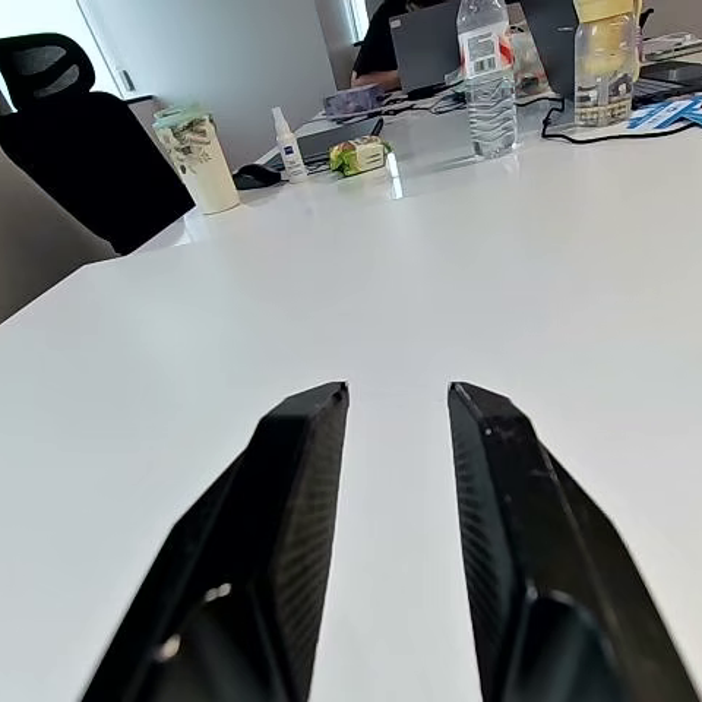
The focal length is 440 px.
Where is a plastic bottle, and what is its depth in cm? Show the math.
Location: (500, 127)
Opposite edges: (466, 80), (514, 74)
Span in the image = √((514 − 466)² + (80 − 74)²) = 48 px
True span ≈ 6.4 cm
Depth = focal length × true span ÷ span in the image = 440 × 6.4 ÷ 48 = 58.7 cm
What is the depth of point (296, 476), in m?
0.06
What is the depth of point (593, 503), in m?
0.06
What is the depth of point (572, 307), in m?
0.30
